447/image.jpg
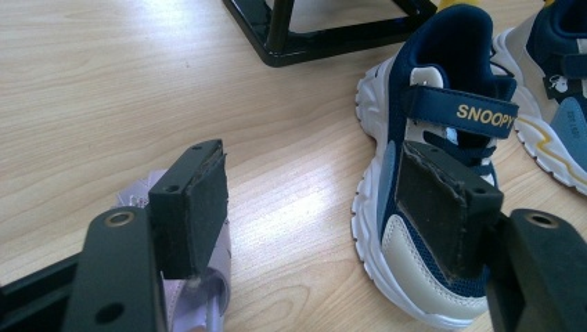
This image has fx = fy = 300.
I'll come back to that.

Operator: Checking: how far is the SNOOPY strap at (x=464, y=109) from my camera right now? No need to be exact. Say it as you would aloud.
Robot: sixteen centimetres
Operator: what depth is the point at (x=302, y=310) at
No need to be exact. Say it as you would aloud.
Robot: eighteen centimetres
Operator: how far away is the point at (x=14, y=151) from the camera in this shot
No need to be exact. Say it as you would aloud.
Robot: nineteen centimetres
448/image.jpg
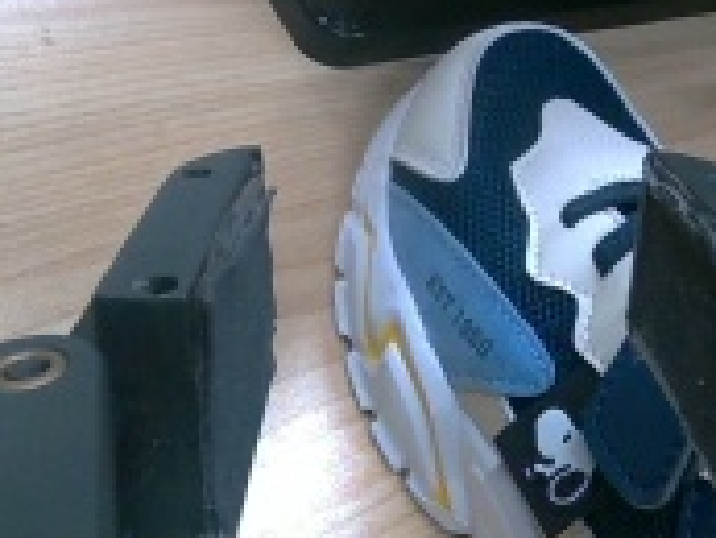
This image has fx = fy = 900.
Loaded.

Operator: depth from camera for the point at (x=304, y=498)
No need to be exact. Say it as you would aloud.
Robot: nineteen centimetres
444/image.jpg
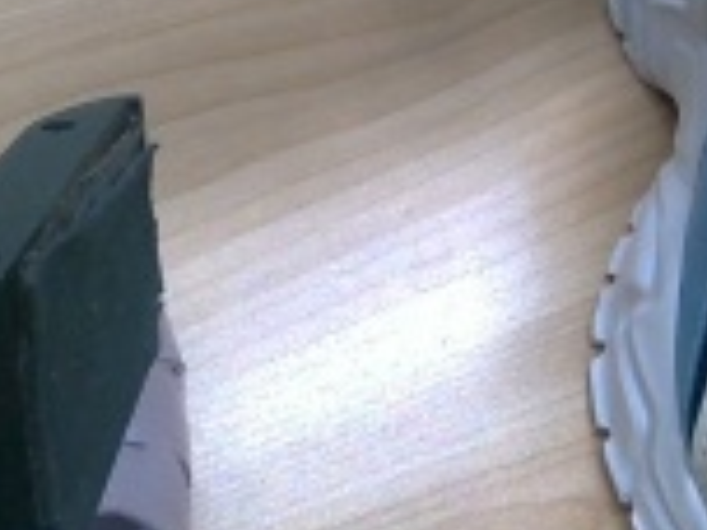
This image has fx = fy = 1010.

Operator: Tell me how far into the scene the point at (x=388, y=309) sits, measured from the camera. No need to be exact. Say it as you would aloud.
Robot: twenty-two centimetres
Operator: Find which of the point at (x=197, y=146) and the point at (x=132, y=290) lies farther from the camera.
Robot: the point at (x=197, y=146)
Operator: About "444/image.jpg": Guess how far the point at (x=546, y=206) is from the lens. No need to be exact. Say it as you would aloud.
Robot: twenty-four centimetres
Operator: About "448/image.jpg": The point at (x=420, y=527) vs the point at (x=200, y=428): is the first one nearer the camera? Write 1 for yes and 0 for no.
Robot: 0
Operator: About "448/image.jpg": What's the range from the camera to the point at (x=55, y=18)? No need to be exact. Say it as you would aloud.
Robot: twenty-four centimetres
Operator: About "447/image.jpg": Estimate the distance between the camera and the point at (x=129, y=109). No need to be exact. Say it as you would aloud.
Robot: twenty-three centimetres
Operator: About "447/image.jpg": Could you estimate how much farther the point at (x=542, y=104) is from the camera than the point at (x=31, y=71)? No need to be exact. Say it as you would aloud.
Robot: six centimetres
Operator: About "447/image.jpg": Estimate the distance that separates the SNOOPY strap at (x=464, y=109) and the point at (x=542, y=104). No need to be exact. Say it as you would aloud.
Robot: nineteen centimetres
